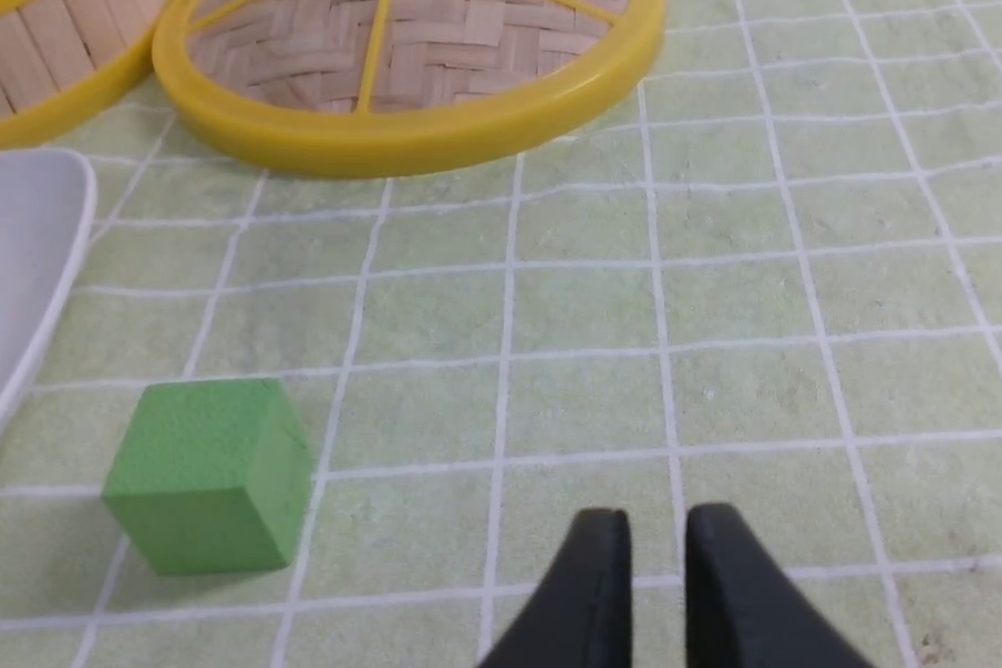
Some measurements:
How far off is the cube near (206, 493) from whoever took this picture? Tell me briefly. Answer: The camera is separated from the cube near (206, 493) by 231 millimetres.
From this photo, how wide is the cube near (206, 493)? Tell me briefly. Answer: The width of the cube near (206, 493) is 51 millimetres.
